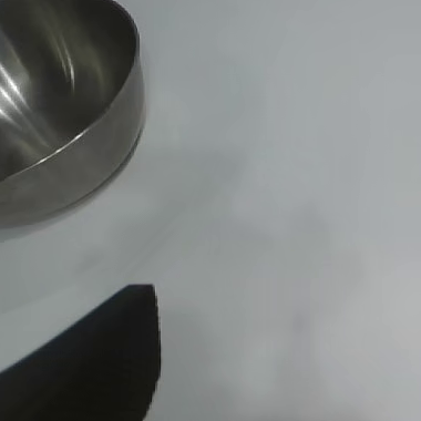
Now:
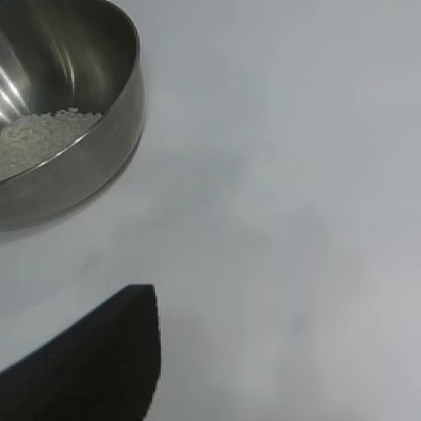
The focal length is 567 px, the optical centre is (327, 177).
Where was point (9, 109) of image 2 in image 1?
[9, 106]
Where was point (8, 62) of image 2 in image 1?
[7, 59]
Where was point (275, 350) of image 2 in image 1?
[274, 348]
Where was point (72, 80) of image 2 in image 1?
[72, 77]
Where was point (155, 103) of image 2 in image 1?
[155, 100]
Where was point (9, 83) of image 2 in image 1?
[9, 80]
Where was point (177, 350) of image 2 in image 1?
[177, 348]
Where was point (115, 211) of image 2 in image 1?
[115, 208]
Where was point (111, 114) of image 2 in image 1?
[110, 111]
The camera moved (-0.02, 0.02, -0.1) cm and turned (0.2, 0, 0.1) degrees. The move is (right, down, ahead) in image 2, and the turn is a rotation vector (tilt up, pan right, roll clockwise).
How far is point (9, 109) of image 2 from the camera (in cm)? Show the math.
Same point in image 1: (9, 106)
Lens distortion: too large to triangulate
Depth ≈ 44.9 cm
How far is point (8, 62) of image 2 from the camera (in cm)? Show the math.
Same point in image 1: (7, 59)
Lens distortion: too large to triangulate
Depth ≈ 44.9 cm
